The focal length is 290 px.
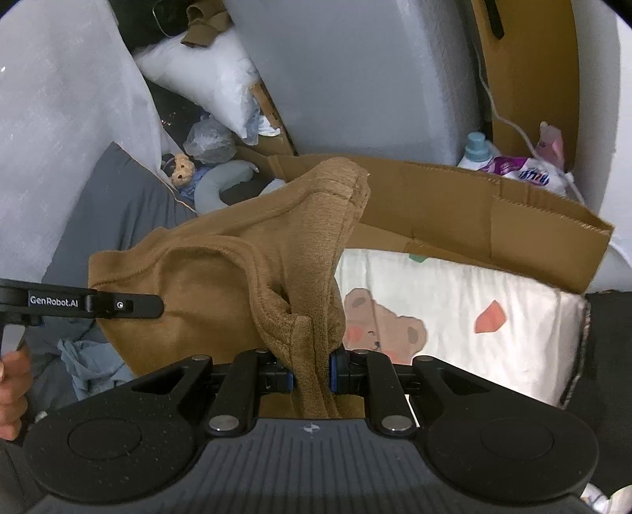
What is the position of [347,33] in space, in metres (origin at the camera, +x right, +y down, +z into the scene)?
(0.067, -0.459, 0.446)

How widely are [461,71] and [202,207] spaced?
78.4 centimetres

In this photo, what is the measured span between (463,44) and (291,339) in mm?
771

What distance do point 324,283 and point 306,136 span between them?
77.4cm

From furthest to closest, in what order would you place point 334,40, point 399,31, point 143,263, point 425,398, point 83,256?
point 83,256, point 334,40, point 399,31, point 143,263, point 425,398

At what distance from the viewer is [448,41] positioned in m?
0.439

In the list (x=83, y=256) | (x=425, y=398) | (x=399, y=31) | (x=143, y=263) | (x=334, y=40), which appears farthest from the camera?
(x=83, y=256)

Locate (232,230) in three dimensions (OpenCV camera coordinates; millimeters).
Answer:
(-35, -16, 125)

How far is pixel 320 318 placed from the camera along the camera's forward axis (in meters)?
0.094

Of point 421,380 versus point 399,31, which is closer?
point 421,380

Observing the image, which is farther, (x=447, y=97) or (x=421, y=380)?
(x=447, y=97)

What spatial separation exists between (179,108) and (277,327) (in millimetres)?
1025

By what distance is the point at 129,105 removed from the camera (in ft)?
2.313

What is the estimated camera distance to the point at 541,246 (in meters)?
0.431

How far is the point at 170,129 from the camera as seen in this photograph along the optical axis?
0.872 m

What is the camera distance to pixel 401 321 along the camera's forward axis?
0.570 metres

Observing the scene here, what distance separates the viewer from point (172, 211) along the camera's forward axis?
815 mm

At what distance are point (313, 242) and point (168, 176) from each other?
0.957 m

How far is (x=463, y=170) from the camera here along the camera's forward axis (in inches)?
19.05

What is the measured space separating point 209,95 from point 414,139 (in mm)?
571

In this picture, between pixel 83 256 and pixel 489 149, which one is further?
pixel 83 256

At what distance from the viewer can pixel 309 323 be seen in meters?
0.094

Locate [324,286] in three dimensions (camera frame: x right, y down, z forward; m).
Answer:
(0.004, 0.006, 0.093)
